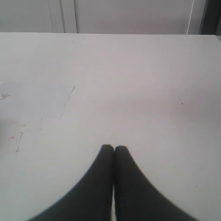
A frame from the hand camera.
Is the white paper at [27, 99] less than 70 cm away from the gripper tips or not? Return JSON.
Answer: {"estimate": true}
